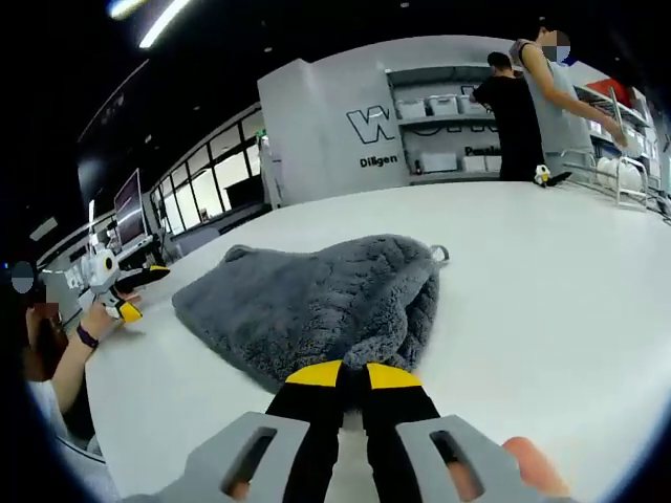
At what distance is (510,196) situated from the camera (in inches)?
20.68

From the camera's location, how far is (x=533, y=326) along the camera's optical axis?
13.0 centimetres

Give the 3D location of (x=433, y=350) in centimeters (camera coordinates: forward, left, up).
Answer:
(14.6, -6.3, -6.5)

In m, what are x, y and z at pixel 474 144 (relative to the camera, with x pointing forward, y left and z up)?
(1.993, -1.450, 1.366)

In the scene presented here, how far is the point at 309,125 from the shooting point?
7.658ft

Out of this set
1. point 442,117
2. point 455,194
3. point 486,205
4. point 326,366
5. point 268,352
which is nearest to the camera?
point 326,366

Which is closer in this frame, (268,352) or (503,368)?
(503,368)

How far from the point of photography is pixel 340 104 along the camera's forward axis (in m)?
2.234

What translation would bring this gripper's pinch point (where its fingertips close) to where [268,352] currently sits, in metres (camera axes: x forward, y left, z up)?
(0.020, 0.071, -0.012)

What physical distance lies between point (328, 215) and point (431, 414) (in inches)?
26.17

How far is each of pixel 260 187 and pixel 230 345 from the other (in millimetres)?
3769

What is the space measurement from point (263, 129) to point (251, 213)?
70.80 inches

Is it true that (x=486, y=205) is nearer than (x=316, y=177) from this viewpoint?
Yes

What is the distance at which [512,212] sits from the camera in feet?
1.273

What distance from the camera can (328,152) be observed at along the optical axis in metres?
2.493

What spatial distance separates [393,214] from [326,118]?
248.7 cm

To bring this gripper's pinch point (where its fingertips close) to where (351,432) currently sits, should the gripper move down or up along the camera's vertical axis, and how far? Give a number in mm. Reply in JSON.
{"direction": "down", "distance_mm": 43}

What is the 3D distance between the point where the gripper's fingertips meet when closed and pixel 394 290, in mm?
46

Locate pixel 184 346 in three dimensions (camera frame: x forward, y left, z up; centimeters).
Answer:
(20.0, 19.9, -10.2)

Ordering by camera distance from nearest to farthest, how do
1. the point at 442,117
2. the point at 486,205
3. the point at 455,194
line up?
the point at 486,205 → the point at 455,194 → the point at 442,117

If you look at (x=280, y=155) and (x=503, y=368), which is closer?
(x=503, y=368)

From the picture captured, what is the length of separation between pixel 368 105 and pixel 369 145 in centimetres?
52.7

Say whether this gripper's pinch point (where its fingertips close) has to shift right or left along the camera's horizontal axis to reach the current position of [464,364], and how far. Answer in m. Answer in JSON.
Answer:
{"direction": "right", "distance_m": 0.069}

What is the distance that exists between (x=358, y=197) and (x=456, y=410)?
0.893m

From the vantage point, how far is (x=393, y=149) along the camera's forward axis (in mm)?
2352

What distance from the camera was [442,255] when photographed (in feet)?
0.913

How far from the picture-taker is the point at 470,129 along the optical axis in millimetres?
1929
